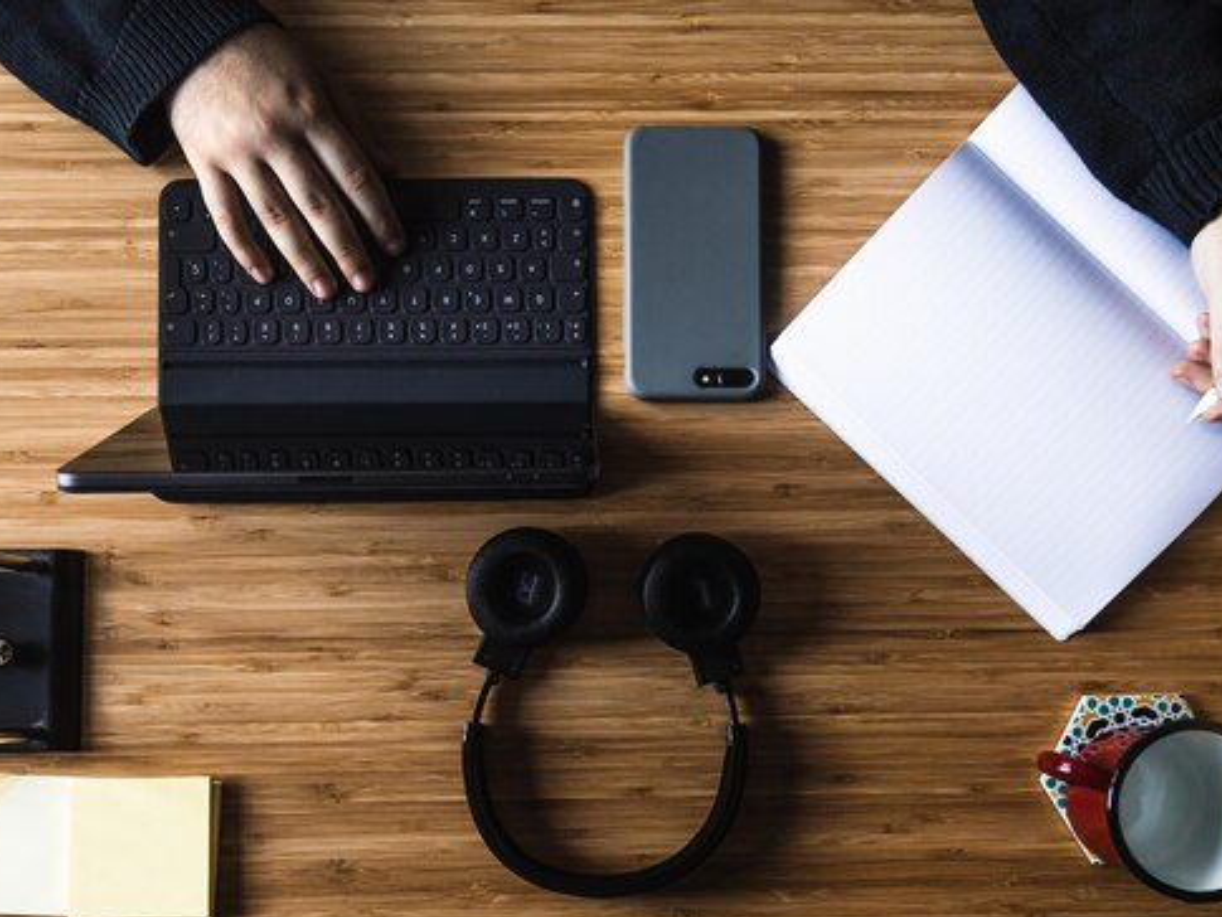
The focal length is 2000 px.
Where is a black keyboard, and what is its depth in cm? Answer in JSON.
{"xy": [416, 296], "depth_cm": 116.1}
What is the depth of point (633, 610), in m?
1.171
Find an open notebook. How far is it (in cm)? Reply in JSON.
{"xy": [1024, 371], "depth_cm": 116.5}
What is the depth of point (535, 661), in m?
1.171
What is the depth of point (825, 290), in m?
1.177
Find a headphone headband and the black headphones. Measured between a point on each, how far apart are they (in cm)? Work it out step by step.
Headphone headband: pixel (616, 877), depth ~ 112.7 cm
Black headphones: pixel (671, 608), depth ~ 113.1 cm
Offset across the image ~ 15.5 cm
Depth offset = 113.1 - 112.7 = 0.4 cm
Distance = sqrt(offset across the image**2 + depth offset**2) = sqrt(15.5**2 + 0.4**2) = 15.5 cm
